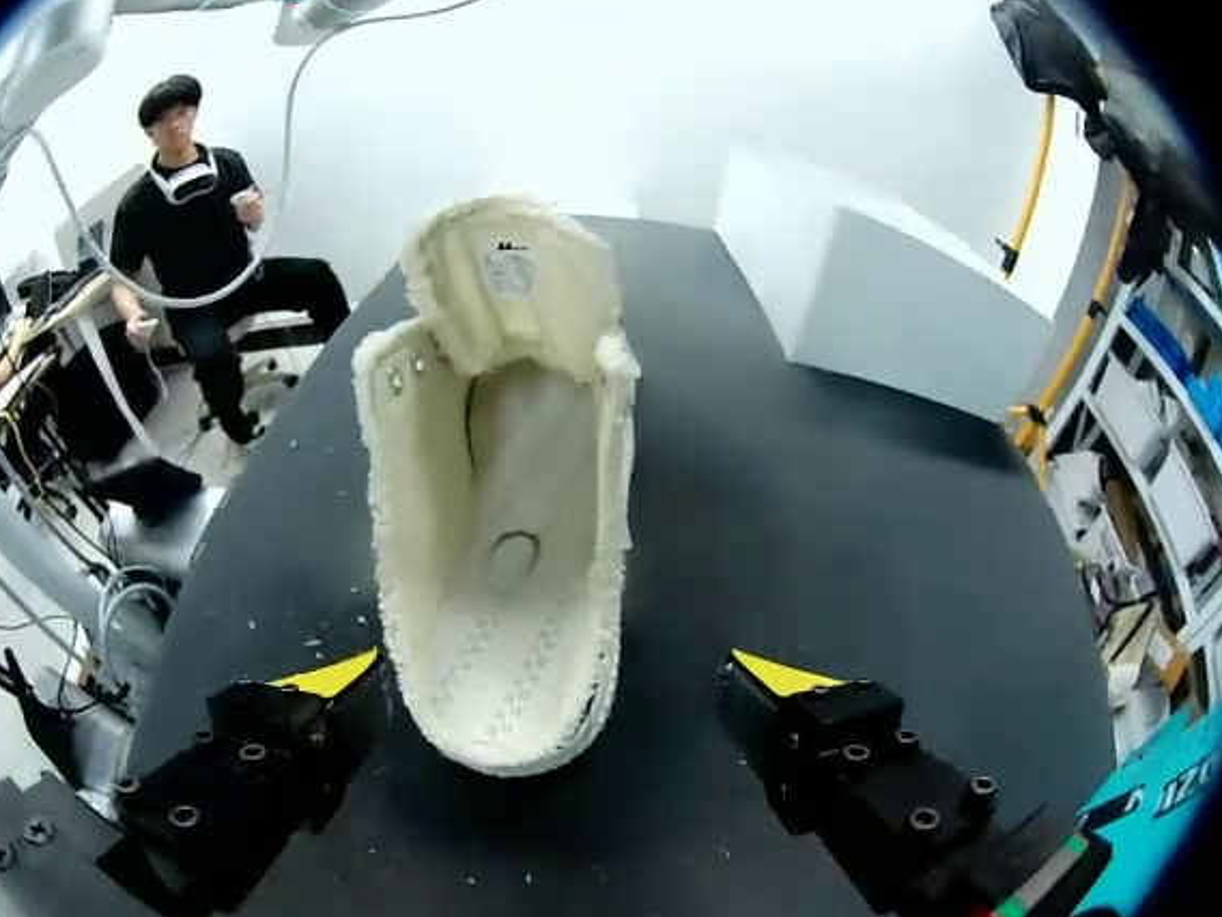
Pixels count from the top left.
Input: What's the actual width across the shoe @ (530, 679)?
Output: 0.083 m
